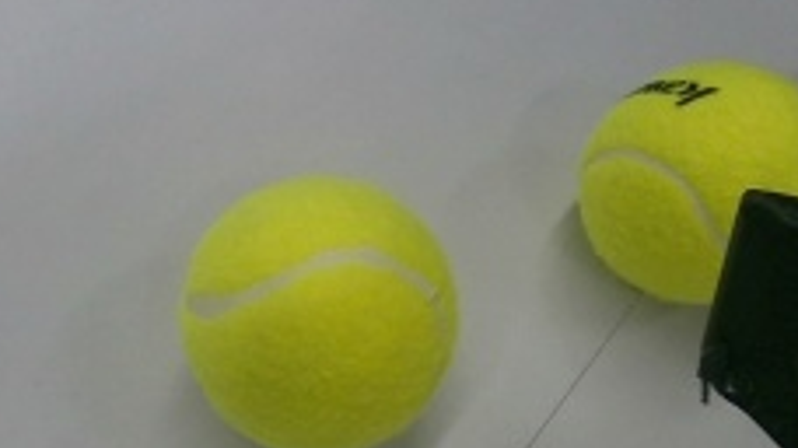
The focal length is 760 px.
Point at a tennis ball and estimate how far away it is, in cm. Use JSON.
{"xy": [316, 295], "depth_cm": 15.4}
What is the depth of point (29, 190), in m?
0.235
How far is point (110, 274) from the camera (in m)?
0.223
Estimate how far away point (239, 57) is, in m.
0.268
